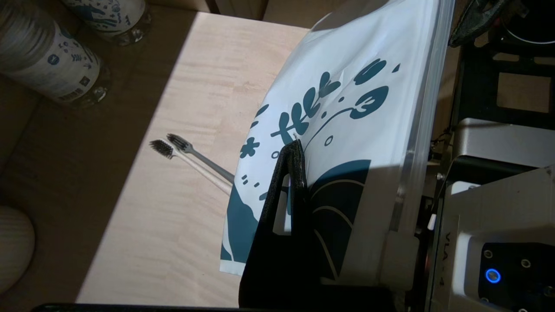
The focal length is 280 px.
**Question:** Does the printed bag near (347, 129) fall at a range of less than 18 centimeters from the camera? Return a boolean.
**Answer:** True

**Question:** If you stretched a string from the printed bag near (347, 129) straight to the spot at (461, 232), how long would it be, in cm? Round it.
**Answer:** 28

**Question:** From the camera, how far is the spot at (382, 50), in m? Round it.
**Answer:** 0.10

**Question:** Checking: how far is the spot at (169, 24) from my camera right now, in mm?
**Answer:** 341

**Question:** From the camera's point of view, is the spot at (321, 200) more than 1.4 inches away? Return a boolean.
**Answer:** True

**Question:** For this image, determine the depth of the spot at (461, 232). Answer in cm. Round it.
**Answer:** 29

